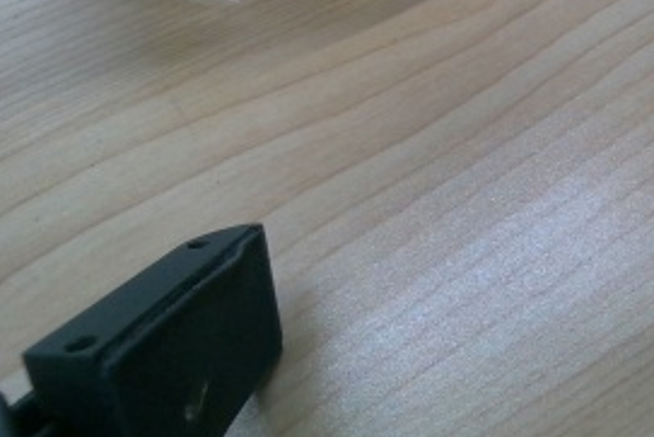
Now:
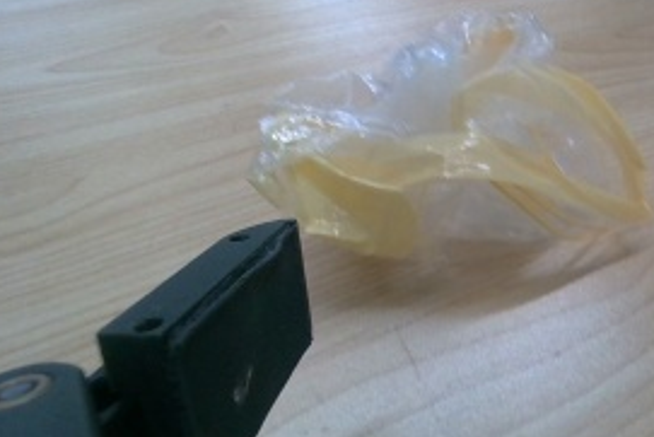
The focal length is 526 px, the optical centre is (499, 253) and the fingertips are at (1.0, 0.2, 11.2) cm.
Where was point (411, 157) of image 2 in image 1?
out of view
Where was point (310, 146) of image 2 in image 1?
out of view
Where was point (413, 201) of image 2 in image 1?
out of view
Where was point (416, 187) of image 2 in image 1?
out of view
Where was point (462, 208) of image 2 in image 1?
out of view
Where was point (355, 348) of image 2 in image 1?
[110, 116]
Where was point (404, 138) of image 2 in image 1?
out of view
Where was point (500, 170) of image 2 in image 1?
out of view
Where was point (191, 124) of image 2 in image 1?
out of view
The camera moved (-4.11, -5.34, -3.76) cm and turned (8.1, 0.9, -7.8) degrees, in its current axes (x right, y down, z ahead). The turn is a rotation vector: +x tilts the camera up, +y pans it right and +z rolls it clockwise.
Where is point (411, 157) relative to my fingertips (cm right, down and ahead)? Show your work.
Match in image 1: out of view, so can't triangulate
Depth: about 13.6 cm
Right of the camera = (x - centre x) * depth / focal length = (411 - 499) * 13.6 / 526 = -2.3 cm
Down from the camera = (y - centre y) * depth / focal length = (157 - 253) * 13.6 / 526 = -2.5 cm
From the fingertips = (right, down, depth) - fingertips = (-2.3, -2.5, 13.6) - (1.0, 0.2, 11.2) = (-3.3, -2.7, 2.4) cm
Would the fingertips close on that exact spot? no
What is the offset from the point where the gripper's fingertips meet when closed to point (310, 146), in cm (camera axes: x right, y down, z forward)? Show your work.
Match in image 1: out of view, so can't triangulate
Depth: about 13.2 cm
Right of the camera = (x - centre x) * depth / focal length = (310 - 499) * 13.2 / 526 = -4.7 cm
Down from the camera = (y - centre y) * depth / focal length = (146 - 253) * 13.2 / 526 = -2.7 cm
From the fingertips = (right, down, depth) - fingertips = (-4.7, -2.7, 13.2) - (1.0, 0.2, 11.2) = (-5.7, -2.9, 2.0) cm
Would the fingertips close on that exact spot? no
